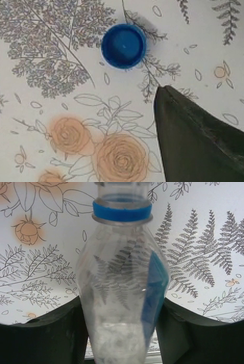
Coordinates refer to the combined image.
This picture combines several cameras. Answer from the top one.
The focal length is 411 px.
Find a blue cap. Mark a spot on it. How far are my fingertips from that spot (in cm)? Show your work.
Where the fingertips would meet: pixel (75, 92), depth: about 14.9 cm
Blue cap: pixel (123, 46), depth: about 28.7 cm
Forward = object depth - fingertip depth = 28.7 - 14.9 = 13.8 cm
Right of the fingertips: about 3.2 cm
Down from the fingertips: about -1.5 cm
Straight-line distance = sqrt(forward^2 + right^2 + down^2) = sqrt(13.8^2 + 3.2^2 + (-1.5)^2) = 14.2 cm
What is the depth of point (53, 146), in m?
0.304
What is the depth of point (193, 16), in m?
0.278
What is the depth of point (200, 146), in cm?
9.3
